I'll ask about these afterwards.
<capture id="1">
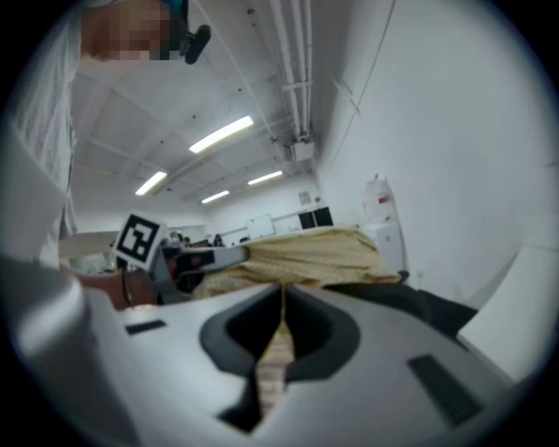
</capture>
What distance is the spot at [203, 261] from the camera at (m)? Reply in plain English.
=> Approximately 0.16 m.
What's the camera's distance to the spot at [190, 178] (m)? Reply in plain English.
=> Around 3.93 m.
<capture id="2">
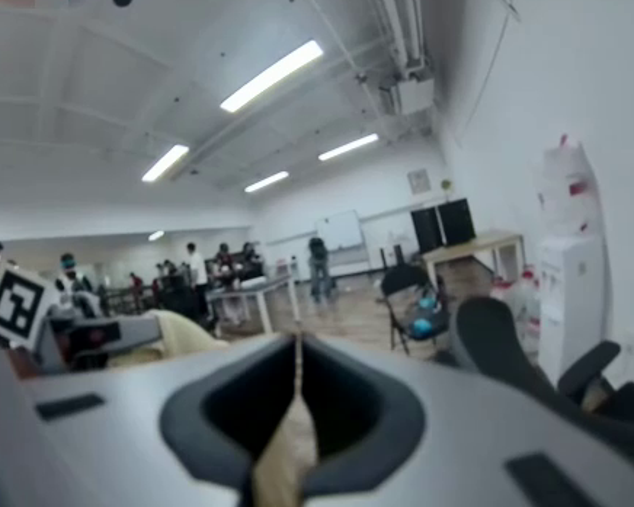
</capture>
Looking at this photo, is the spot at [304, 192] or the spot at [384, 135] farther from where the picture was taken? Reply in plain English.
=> My answer is the spot at [304, 192].
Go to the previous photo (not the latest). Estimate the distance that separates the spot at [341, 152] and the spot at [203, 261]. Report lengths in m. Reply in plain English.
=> That's roughly 2.47 m.
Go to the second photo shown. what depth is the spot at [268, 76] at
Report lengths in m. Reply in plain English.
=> 1.68 m.
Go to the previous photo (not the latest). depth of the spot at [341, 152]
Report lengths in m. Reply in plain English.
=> Approximately 2.00 m.
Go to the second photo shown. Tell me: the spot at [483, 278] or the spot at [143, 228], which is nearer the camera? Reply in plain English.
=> I'd say the spot at [483, 278].
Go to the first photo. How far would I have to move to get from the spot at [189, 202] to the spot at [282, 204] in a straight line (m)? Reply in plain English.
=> Looks like 4.00 m.
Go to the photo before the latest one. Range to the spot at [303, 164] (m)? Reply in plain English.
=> It's about 4.78 m away.
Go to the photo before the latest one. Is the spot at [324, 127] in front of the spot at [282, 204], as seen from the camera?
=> Yes.
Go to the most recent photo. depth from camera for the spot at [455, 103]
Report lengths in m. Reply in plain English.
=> The spot at [455, 103] sits about 2.31 m away.
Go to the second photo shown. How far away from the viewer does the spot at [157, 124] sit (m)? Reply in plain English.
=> Looks like 2.74 m.
